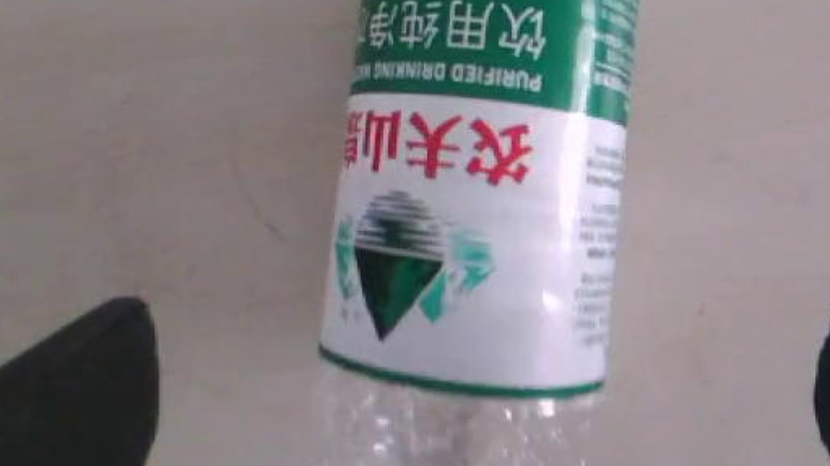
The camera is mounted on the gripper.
### What depth does the camera see the green-capped bottle at [475, 189] at?
A) 44.1 centimetres B) 14.9 centimetres C) 21.4 centimetres D) 30.7 centimetres
B

### In the wrist cam view, is the green-capped bottle at [475, 189] up or down from where the gripper points, and by how much?
Up by 1.1 centimetres

### Determine the left-right offset of the green-capped bottle at [475, 189] from the fingertips.
Left by 0.3 centimetres

